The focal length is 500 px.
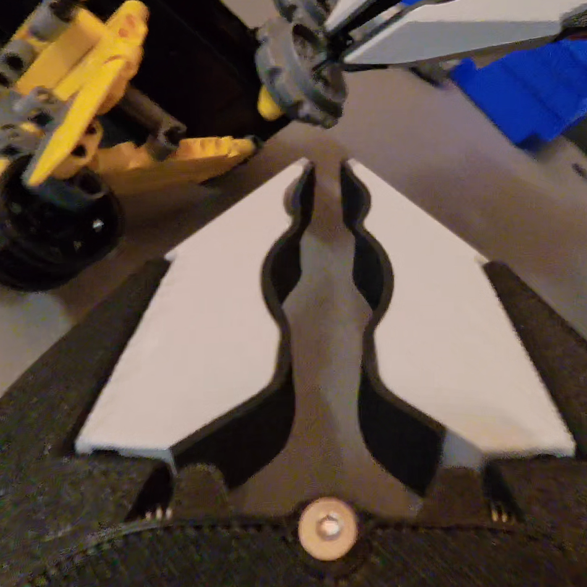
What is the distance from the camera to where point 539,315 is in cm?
8.2

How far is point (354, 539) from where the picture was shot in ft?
0.189

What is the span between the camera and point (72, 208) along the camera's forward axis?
0.125 metres

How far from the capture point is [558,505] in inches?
2.38

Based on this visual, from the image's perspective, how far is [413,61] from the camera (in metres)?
0.143

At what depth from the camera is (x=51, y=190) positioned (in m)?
0.120

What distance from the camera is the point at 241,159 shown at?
0.632 feet

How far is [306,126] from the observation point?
0.296 meters

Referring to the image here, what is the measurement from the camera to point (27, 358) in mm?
155
